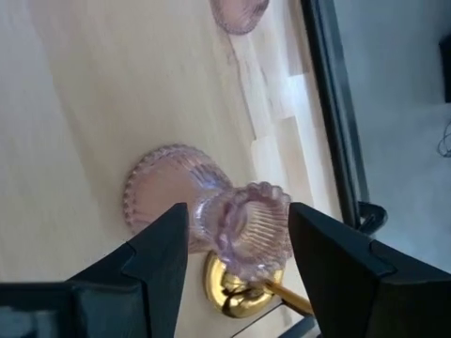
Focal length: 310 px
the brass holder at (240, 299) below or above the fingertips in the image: Below.
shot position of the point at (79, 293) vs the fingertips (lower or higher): Lower.
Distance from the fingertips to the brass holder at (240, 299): 0.124m.
